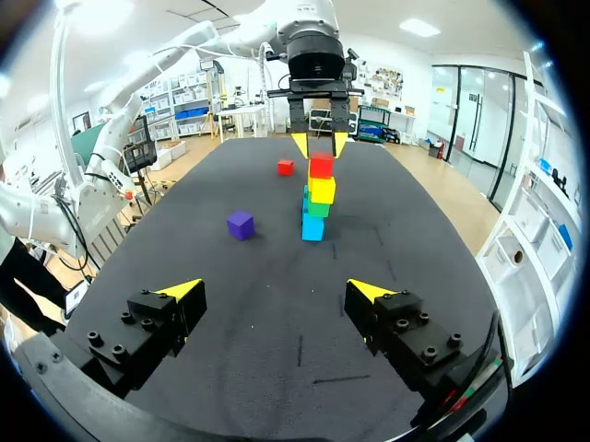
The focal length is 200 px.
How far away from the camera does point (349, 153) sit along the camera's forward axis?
63.1 cm

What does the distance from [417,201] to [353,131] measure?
3784 millimetres

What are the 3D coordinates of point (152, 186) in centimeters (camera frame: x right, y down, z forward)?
(-164.6, -35.8, 206.1)

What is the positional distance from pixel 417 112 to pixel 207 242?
5594 mm

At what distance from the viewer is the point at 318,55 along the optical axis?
0.506 ft

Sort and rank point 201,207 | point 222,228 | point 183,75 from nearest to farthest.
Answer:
point 222,228
point 201,207
point 183,75

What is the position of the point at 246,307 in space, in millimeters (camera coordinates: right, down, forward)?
(-41, 107, 205)

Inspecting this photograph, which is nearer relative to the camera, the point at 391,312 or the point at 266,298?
the point at 391,312

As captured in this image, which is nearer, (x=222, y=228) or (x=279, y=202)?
(x=222, y=228)

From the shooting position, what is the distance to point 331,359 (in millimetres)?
151

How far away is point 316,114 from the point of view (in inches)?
137.94

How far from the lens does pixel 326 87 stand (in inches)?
8.48

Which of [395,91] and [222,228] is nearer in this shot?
[222,228]

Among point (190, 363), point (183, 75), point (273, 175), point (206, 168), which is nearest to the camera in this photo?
point (190, 363)

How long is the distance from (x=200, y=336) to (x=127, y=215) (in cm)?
208.3

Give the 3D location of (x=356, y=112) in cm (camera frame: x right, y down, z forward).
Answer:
(151.6, -209.8, 340.9)

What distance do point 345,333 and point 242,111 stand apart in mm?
2363

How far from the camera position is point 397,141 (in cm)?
383.6

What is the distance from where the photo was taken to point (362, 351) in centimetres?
15.4

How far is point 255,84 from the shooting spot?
3461mm

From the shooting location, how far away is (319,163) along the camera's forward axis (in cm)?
25.0

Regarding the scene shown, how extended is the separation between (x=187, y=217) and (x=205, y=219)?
0.040 m

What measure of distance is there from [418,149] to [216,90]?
4.827 metres
